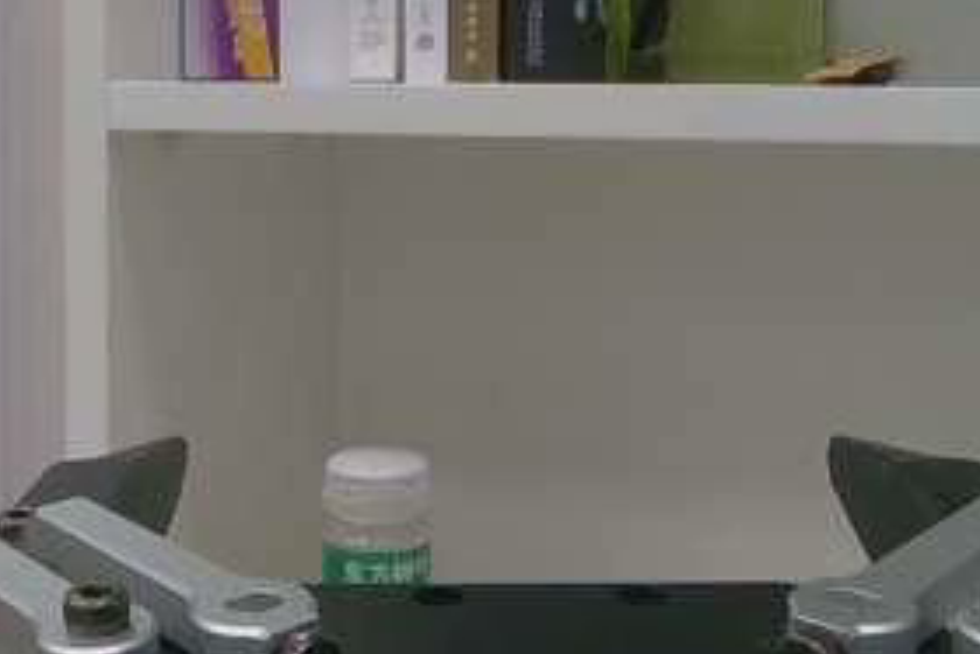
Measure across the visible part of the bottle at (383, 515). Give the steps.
Actual size ~ 3.9 cm
Endpoints: (323, 515), (428, 515)
Size in pixels = 428 - 323 = 105 px
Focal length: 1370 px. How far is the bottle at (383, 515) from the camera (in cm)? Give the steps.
Distance from the camera = focal length * actual size / size in pixels = 1370 * 3.9 / 105 = 50.9 cm
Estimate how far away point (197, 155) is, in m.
0.576
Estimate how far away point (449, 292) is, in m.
0.717
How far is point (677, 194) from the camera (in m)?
0.681
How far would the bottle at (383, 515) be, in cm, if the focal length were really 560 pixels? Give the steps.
Distance from the camera = focal length * actual size / size in pixels = 560 * 3.9 / 105 = 20.8 cm
